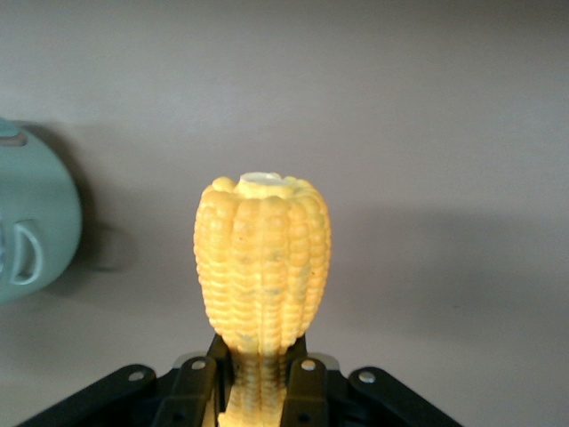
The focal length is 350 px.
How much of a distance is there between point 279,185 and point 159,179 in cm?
38.8

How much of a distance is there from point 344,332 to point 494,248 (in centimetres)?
21.9

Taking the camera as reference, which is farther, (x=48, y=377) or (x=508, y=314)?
(x=48, y=377)

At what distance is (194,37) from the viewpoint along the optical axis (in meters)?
0.429

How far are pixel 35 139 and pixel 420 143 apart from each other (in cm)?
49.1

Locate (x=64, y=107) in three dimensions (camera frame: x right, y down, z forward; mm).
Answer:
(-308, -149, 471)

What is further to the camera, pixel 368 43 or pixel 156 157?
pixel 156 157

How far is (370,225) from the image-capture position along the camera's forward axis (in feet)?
1.438

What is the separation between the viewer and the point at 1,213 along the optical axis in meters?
0.363

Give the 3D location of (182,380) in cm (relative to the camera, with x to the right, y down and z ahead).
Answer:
(-3.3, 5.3, 10.9)

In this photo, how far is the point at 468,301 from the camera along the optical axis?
1.432ft

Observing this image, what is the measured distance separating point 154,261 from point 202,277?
40.5 centimetres

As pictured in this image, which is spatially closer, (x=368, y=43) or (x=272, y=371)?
(x=272, y=371)

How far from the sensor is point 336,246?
45.0cm

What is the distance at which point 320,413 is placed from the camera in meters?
0.088

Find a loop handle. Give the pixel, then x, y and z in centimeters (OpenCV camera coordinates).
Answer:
(28,240), at (-29.6, 2.9, 38.9)

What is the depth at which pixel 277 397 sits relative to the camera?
13.6cm

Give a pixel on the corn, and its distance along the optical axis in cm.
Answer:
[263, 258], 11.4 cm

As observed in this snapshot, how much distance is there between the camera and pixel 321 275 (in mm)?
126
